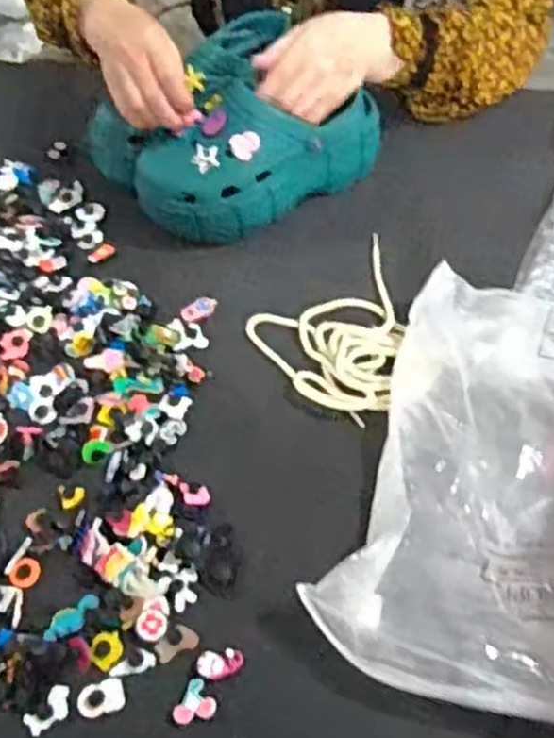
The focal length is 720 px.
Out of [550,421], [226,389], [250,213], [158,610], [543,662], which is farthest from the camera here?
[250,213]

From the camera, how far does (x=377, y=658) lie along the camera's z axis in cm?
47.5

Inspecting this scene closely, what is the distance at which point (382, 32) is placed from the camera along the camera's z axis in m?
0.740

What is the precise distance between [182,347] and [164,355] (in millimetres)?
20

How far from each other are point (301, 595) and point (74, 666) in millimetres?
170

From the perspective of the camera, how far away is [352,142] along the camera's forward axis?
2.442 feet

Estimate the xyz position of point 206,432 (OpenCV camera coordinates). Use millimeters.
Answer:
(-60, 55, 604)

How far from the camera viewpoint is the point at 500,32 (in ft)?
2.619

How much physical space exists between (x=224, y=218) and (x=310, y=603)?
0.402 metres

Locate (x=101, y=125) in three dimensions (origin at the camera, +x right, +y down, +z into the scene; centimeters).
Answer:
(-18.6, -25.7, 78.9)

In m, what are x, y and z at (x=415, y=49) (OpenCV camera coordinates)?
(0.141, -0.321, 0.752)

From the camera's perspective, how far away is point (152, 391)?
24.82 inches

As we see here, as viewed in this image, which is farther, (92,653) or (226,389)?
(226,389)

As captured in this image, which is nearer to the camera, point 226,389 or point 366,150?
point 226,389

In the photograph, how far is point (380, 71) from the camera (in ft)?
2.521

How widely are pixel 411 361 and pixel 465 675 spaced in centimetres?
25.3

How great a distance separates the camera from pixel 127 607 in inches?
20.25

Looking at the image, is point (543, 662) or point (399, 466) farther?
point (399, 466)

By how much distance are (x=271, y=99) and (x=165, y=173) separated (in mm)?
127

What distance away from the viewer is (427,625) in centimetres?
47.9

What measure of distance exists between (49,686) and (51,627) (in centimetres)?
4.2

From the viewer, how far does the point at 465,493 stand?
20.68 inches

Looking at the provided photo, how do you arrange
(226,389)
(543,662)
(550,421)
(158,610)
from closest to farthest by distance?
(543,662), (158,610), (550,421), (226,389)
